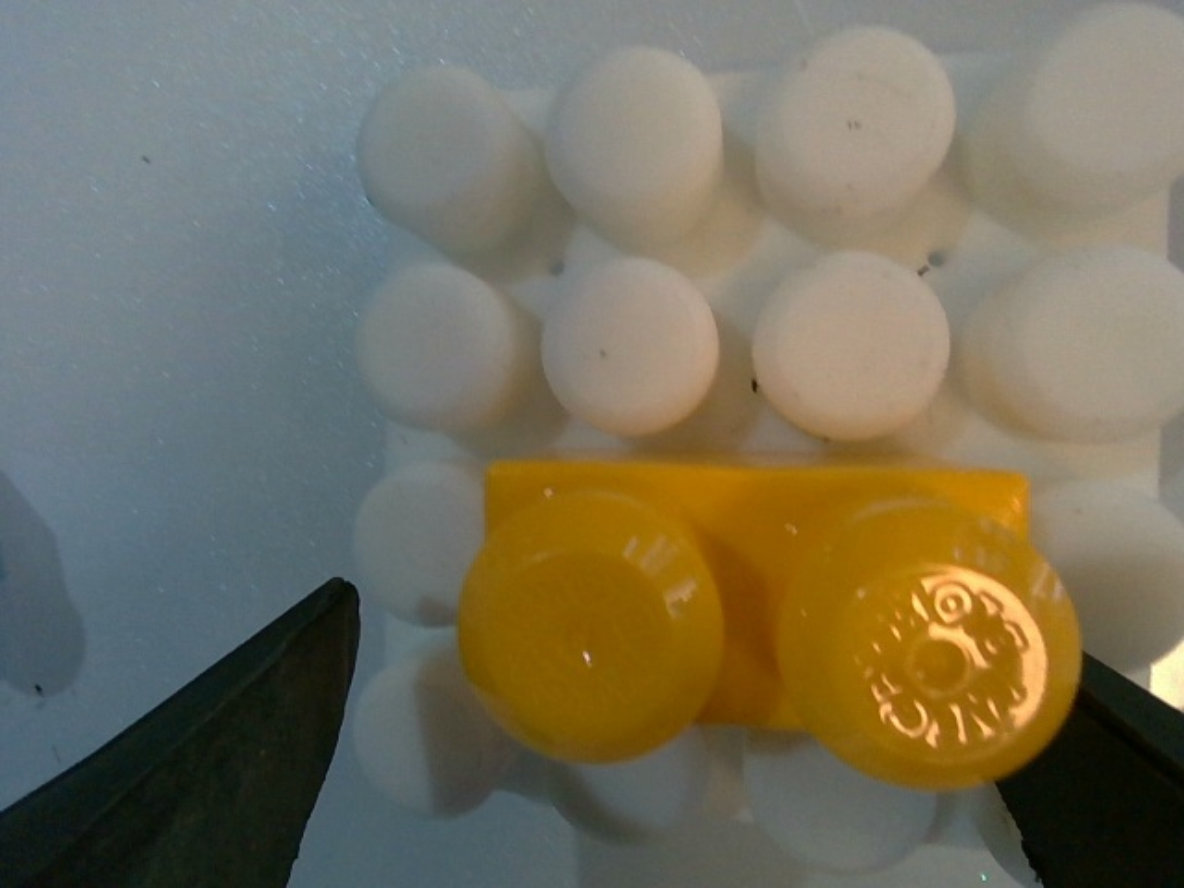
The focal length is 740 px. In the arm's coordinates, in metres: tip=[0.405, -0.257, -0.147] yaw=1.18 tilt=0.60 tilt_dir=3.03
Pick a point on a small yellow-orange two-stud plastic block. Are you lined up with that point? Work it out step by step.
Small yellow-orange two-stud plastic block: pixel (874, 609)
Where the gripper would land if lowered straight down: (655, 610)
Gap right in the image ≈ 0.022 m
Gap up in the image ≈ 0.007 m
Image right, in the arm's axes = (cos(yaw), sin(yaw)) = (cos(1.18), sin(1.18)) = (0.381, 0.925)
Image up, in the arm's axes = (-sin(yaw), cos(yaw)) = (-0.925, 0.381)
Move = gap right * image right + gap up * image up = 0.022 * (0.381, 0.925) + 0.007 * (-0.925, 0.381) = (0.002, 0.023) m
Target = tip + move = (0.405, -0.257) + (0.002, 0.023) = (0.407, -0.234) m
Length of the move = sqrt(0.002^2 + 0.023^2) = 0.023 m
Lined up (within 0.02 m)? 0.023 >= 0.02, so no
